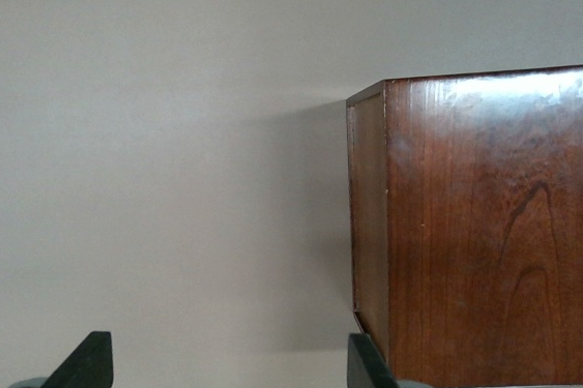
Quick check: fingertips to the block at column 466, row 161, along the approach axis, how far? Roughly is fine.
=> 10 inches
need to line the fingers up with the block, which way, left or right?
=> right
